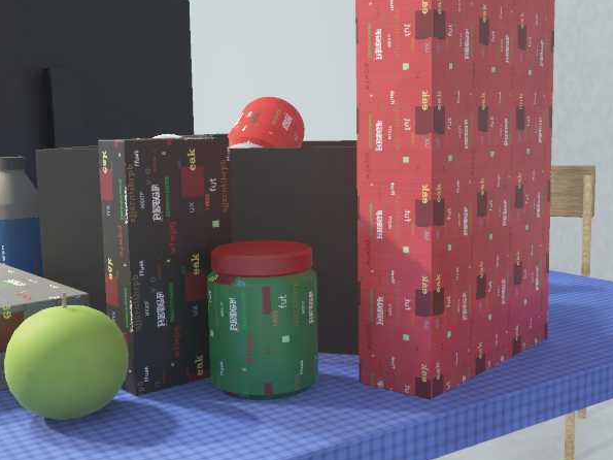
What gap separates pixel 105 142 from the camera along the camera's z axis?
0.57m

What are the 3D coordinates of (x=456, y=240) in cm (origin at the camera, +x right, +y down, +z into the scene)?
(10.6, 0.8, 56.3)

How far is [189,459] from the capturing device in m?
0.46

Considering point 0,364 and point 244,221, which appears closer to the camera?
point 0,364

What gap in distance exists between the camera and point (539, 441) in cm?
252.0

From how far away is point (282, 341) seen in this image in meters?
0.55

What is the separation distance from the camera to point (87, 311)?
526 mm

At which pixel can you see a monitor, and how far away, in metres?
(79, 67), 1.342 metres

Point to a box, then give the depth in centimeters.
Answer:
[163, 251], 57.3 centimeters

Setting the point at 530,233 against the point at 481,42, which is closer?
the point at 481,42

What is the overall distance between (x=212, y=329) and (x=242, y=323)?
0.102ft

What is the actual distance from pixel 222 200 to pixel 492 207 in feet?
0.67

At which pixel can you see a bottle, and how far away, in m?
(12,218), 0.846 m

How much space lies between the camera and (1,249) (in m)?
0.85

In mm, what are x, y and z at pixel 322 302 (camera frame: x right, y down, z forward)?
(14, 60, 662)

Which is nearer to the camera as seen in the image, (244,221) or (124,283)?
(124,283)

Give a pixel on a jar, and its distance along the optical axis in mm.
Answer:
(263, 319), 544 mm

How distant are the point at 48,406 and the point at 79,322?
0.181 ft

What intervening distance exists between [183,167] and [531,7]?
0.30m

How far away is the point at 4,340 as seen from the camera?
1.923 ft

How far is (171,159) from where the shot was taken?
1.872ft
